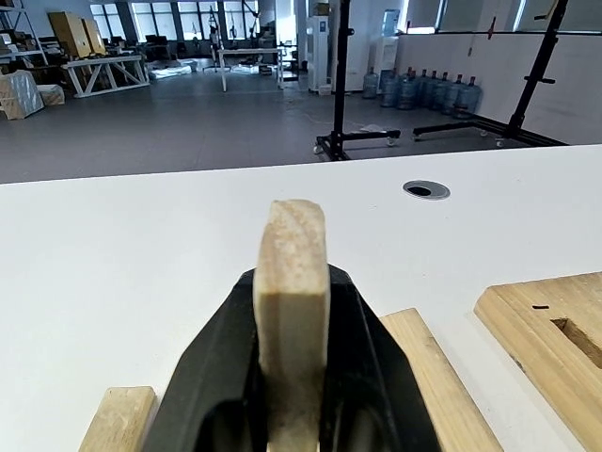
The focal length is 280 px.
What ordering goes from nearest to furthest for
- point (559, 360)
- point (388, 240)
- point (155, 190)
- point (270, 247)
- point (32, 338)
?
point (270, 247) → point (559, 360) → point (32, 338) → point (388, 240) → point (155, 190)

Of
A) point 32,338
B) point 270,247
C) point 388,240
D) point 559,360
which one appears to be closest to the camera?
point 270,247

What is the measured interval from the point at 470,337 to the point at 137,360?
0.675 ft

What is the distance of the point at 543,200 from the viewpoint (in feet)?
1.042

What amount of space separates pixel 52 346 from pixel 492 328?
0.276m

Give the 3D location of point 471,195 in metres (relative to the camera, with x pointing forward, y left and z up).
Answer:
(0.325, -0.194, 0.059)

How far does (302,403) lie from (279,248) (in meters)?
0.033

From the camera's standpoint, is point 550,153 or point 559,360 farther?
point 550,153

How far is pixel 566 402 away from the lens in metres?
0.138

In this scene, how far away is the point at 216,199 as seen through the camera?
319 mm

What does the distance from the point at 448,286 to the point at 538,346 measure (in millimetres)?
71

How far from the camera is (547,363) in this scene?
0.482 feet

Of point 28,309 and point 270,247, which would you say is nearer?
point 270,247

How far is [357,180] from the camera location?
1.158ft

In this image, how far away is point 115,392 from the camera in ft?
0.480

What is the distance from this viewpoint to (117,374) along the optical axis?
0.537ft

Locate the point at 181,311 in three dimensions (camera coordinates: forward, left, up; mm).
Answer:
(200, 84, -45)

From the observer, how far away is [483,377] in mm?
162

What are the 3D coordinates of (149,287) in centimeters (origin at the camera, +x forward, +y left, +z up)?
(21.6, 11.5, -3.1)

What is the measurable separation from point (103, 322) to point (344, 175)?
0.952 feet

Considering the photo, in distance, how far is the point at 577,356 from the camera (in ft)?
0.467

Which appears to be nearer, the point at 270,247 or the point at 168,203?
the point at 270,247

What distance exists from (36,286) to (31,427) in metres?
0.120
